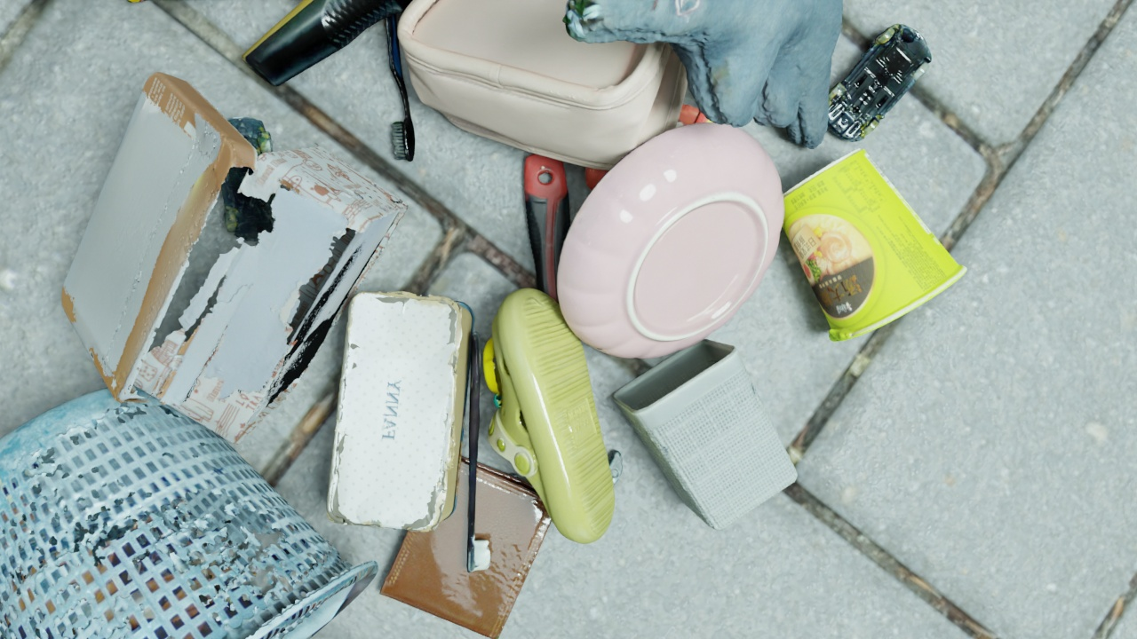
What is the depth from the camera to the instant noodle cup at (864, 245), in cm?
63.6
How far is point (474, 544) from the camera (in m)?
0.60
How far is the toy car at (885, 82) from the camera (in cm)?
66.8
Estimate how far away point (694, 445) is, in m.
0.58
